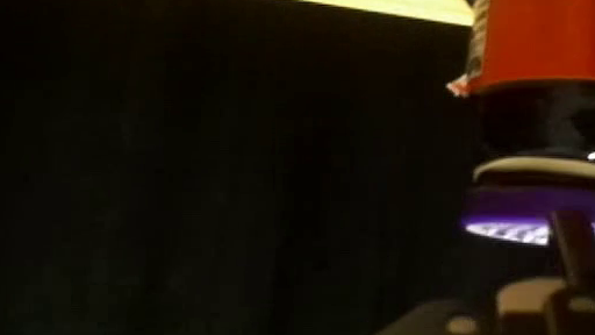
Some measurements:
What distance is the bottle located at (583, 33) from the camera at? Use a full sentence.
Relative to the camera, the bottle located at (583, 33) sits at a depth of 189 millimeters.
depth check: the surface at (150, 218) vs the surface at (594, 61), which is farther
Use a full sentence.
Depth comparison of the surface at (150, 218) and the surface at (594, 61): the farther is the surface at (150, 218).
Need depth of the surface at (334, 57) from the camera. Use a full sentence.
From the lens, the surface at (334, 57) is about 680 millimeters away.
the surface at (401, 61) further than 500 millimeters from cam
Write 1 for yes and 0 for no.
1
Estimate the camera's range to the surface at (302, 323). Use a full sentence.
From where the picture was taken, the surface at (302, 323) is about 652 millimeters away.
